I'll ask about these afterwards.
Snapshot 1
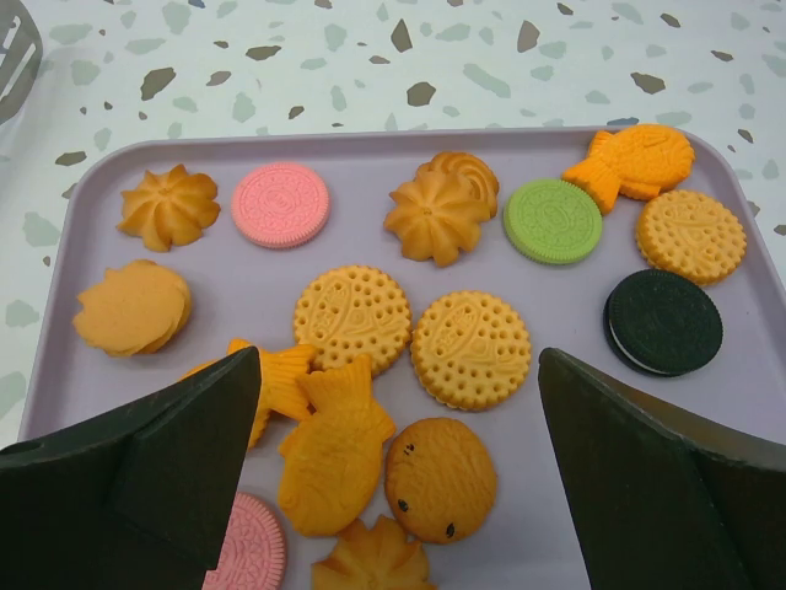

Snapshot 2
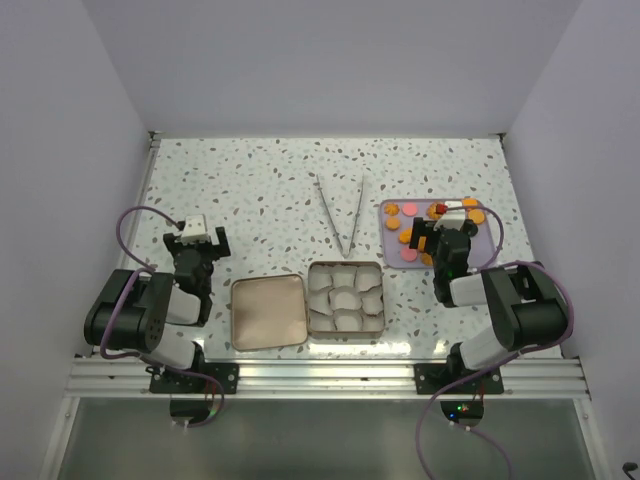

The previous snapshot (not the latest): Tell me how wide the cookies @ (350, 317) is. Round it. 5 cm
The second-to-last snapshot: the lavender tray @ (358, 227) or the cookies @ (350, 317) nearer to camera the cookies
